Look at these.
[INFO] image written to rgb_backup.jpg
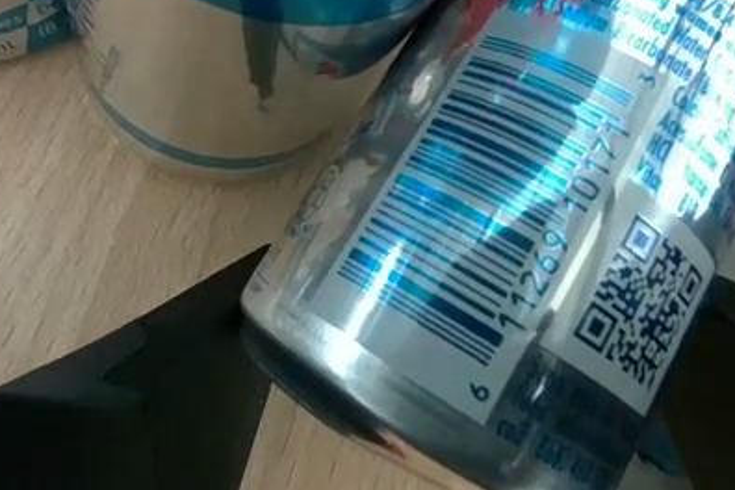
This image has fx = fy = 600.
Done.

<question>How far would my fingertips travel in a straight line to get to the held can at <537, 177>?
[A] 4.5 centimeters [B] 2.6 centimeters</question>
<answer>A</answer>
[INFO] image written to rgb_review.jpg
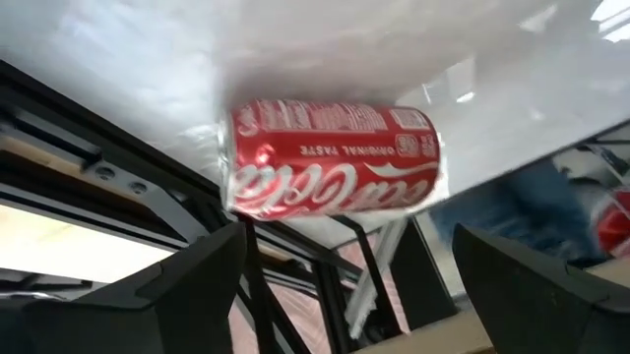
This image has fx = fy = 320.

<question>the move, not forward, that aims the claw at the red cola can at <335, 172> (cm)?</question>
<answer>0.1 centimeters to the left; 0.3 centimeters up</answer>
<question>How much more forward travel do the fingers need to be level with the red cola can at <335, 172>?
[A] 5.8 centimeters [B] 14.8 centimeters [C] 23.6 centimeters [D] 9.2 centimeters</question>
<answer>A</answer>
